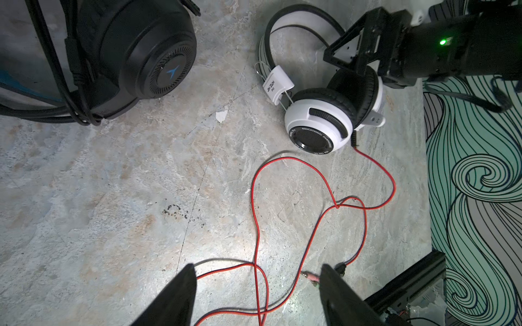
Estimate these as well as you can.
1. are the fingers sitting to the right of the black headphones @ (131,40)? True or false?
true
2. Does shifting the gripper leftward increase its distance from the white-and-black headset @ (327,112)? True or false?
true
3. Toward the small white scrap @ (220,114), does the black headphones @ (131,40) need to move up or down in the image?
down
